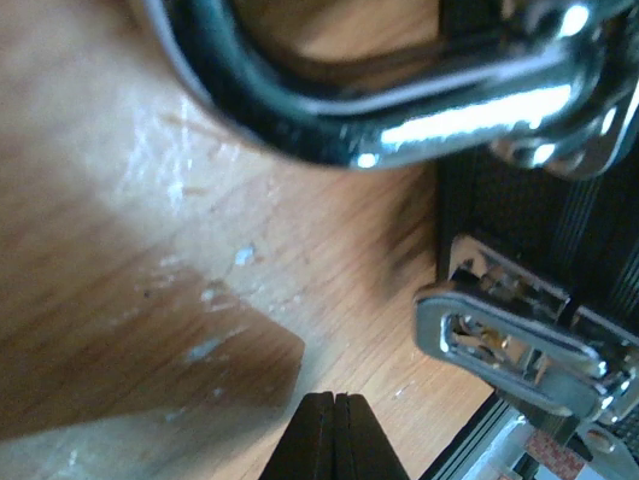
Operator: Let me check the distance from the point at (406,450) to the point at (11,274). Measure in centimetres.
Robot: 16.7
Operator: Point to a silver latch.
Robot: (529,346)
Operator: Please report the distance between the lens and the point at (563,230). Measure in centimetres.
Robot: 7.4
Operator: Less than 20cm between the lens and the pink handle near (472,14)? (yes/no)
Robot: Not in view
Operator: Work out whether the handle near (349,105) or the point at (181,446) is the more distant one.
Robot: point at (181,446)
